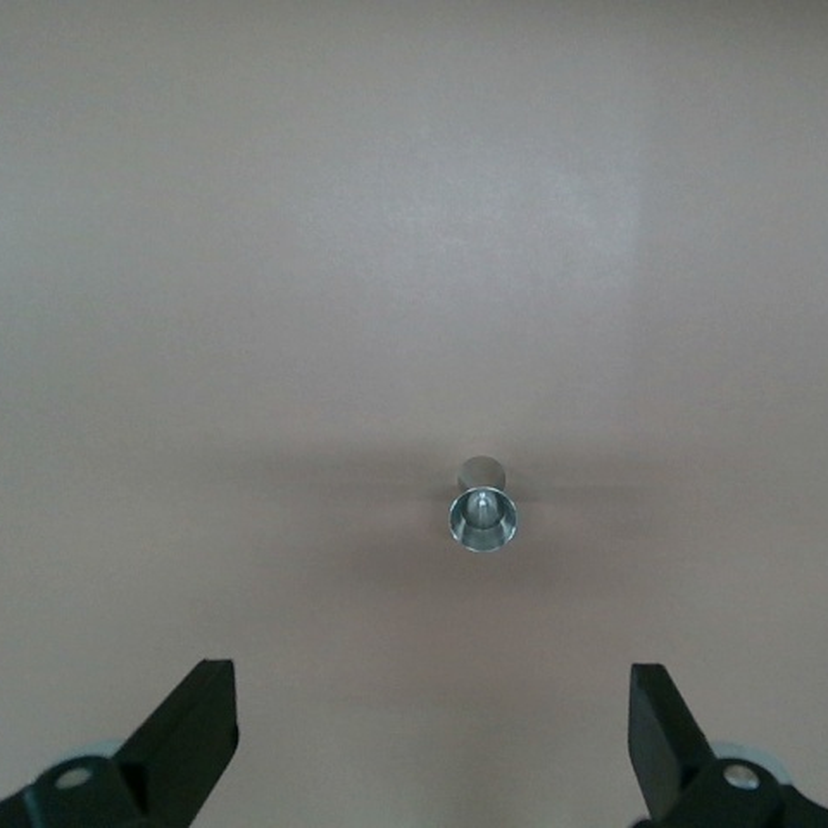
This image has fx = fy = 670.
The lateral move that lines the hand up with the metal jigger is 0.5 inches right.
